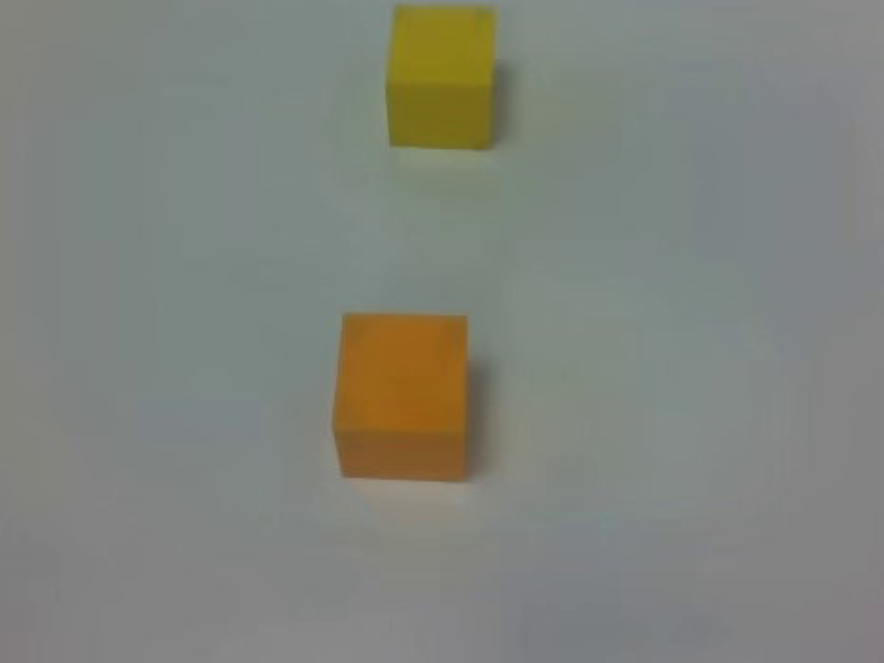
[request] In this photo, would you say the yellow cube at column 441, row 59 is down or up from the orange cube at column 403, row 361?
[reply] up
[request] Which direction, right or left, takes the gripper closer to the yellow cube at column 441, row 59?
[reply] right
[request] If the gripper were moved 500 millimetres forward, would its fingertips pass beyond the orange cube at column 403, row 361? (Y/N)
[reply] Y
